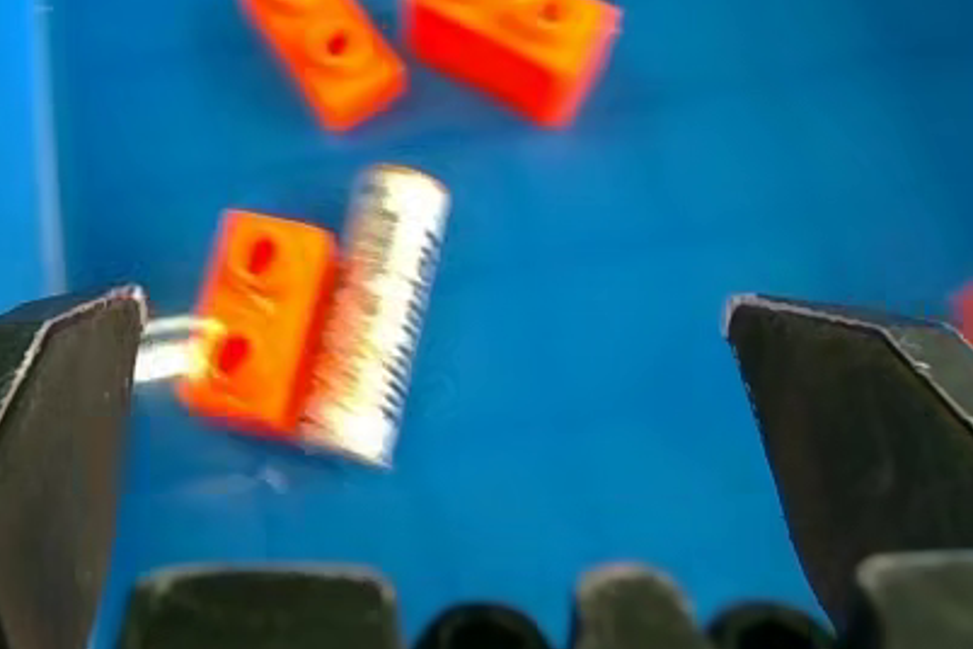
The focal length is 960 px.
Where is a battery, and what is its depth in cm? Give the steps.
Position in the image: (395, 226)
Edges: (342, 455), (408, 170)
Span in pixels = √((408 − 342)² + (455 − 170)²) = 293 px
Physical span ≈ 4.7 cm
Depth = focal length × physical span / span in pixels = 960 × 4.7 / 293 = 15.4 cm
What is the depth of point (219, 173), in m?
0.166
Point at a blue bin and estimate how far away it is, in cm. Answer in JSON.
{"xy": [858, 105], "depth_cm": 16.5}
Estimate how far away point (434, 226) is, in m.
0.156
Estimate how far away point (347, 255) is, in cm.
15.4
